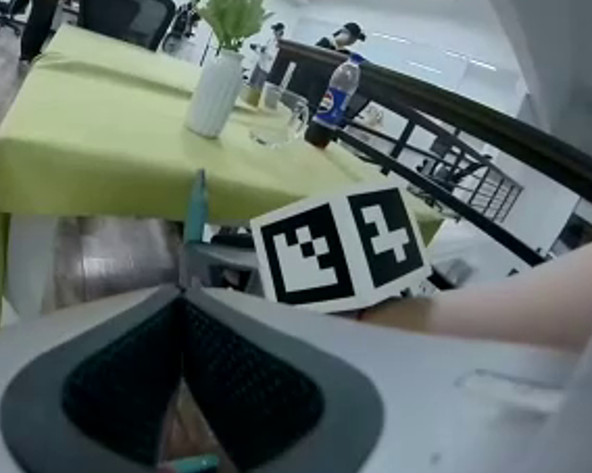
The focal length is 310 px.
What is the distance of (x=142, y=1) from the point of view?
98.5 cm

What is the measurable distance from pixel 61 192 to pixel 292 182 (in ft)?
0.958

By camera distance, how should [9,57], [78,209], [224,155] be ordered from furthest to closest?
[9,57] > [224,155] > [78,209]

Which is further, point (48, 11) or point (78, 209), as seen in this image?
point (48, 11)

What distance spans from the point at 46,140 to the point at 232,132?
34.2 centimetres

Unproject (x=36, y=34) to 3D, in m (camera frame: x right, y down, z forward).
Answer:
(-2.421, -1.870, 1.875)

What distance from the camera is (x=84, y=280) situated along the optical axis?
941 mm

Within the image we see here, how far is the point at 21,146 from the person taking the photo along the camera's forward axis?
171mm

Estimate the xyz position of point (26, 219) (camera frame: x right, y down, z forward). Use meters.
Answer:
(-0.254, 0.001, 0.235)

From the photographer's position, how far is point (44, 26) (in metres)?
1.867

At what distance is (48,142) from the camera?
18.9 centimetres

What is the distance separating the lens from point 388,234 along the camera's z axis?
0.199 m

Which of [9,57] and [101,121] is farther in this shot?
[9,57]

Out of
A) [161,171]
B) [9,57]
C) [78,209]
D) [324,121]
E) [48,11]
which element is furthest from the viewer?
[9,57]

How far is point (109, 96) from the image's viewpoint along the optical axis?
351 millimetres

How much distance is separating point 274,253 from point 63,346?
0.145 m

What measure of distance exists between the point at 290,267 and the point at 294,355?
0.121 metres

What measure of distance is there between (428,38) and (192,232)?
19.076 feet

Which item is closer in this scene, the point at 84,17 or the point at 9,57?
the point at 84,17

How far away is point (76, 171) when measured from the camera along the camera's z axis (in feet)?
0.683

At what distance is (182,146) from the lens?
33.4 centimetres

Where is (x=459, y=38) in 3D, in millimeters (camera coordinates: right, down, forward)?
(2825, -2813, 4471)

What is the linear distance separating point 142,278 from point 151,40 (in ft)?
3.461
